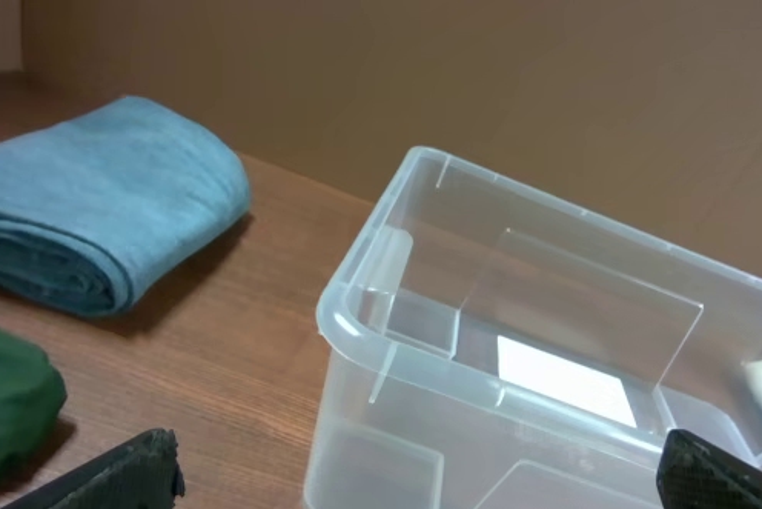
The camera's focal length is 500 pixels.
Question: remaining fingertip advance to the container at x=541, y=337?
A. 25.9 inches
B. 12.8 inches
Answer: B

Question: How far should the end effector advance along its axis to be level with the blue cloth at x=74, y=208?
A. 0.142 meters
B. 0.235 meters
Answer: B

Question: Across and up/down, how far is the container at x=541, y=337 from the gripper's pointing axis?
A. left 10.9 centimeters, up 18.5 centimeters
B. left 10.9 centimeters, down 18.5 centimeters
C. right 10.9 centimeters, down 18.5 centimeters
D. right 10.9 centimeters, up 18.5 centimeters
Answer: C

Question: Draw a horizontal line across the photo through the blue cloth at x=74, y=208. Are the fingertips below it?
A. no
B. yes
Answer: B

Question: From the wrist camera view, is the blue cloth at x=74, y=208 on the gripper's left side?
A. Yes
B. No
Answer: A

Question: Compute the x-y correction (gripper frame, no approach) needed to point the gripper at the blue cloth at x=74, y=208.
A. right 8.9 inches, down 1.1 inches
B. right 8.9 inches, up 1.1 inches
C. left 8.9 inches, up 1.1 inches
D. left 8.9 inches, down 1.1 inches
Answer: D

